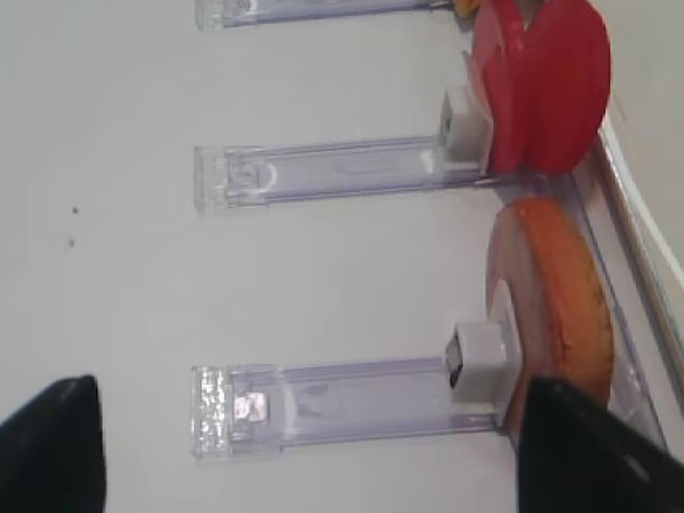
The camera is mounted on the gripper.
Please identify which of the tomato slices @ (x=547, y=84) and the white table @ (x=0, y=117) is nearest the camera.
The tomato slices.
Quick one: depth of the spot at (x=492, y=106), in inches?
14.4 inches.
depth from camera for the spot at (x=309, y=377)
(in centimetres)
34.0 centimetres.
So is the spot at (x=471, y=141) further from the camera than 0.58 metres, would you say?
No.
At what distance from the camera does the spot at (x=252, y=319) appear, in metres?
0.356 metres.
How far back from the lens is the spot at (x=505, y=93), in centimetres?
34.7 centimetres.
